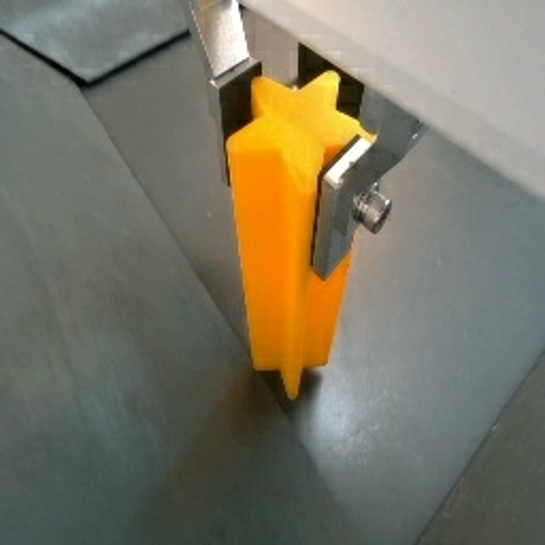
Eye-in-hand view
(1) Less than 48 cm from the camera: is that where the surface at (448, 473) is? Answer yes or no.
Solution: yes
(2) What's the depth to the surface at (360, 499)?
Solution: 21.4 cm
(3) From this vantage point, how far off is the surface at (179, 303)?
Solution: 24.1 cm
